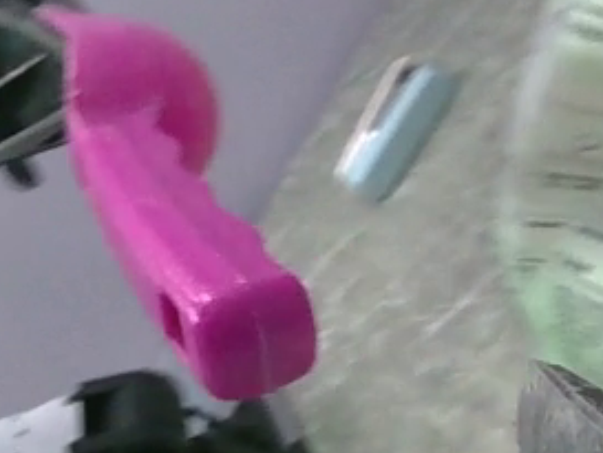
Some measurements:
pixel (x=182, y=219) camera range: 18.7 cm
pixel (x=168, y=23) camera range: 81.3 cm
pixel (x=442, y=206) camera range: 65.0 cm
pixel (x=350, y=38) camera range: 86.5 cm
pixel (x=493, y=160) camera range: 62.2 cm
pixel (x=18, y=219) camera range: 83.9 cm
